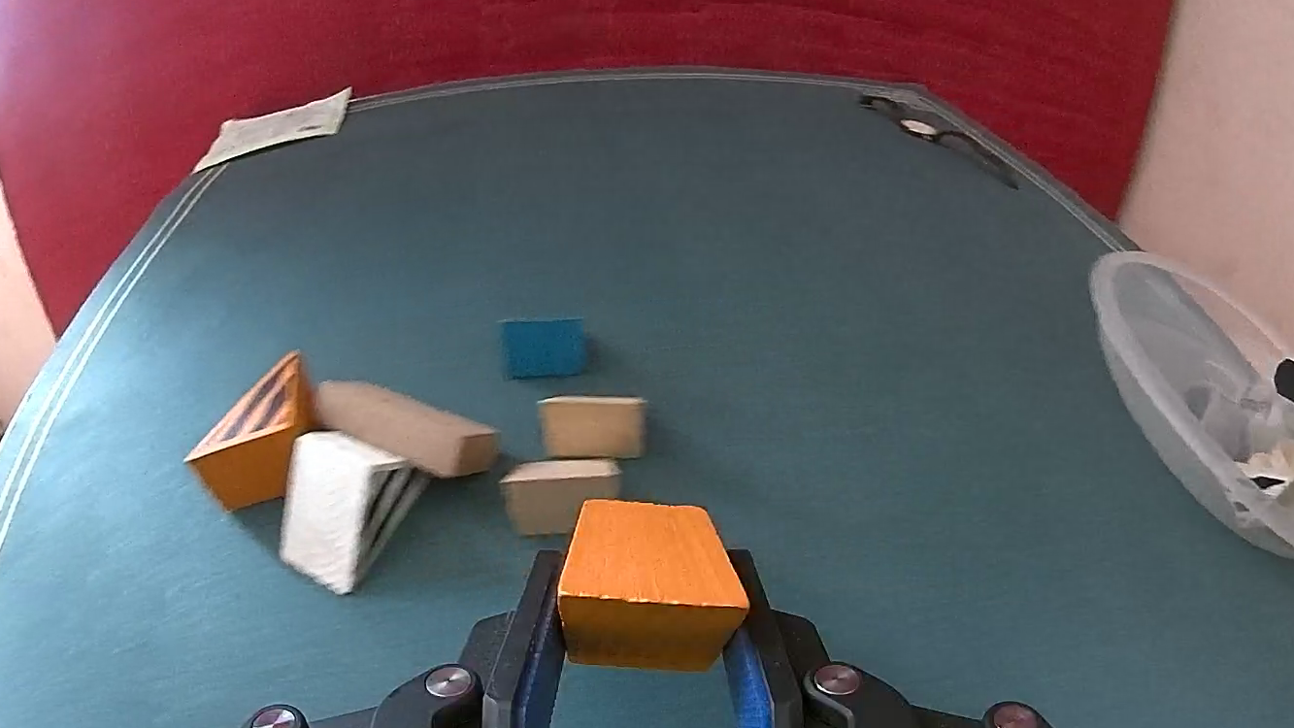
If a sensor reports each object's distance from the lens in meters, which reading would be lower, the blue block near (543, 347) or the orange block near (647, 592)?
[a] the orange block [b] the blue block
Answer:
[a]
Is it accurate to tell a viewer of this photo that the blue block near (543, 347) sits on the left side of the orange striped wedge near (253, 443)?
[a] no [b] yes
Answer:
[a]
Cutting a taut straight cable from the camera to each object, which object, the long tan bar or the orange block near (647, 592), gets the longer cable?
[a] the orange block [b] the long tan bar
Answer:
[b]
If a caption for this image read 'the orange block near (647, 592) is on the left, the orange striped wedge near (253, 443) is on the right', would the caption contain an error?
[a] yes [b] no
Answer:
[a]
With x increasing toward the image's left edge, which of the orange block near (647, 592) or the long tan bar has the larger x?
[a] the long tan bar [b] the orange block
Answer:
[a]
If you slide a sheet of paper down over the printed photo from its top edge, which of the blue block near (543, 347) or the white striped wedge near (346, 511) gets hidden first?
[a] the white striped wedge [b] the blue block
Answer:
[b]
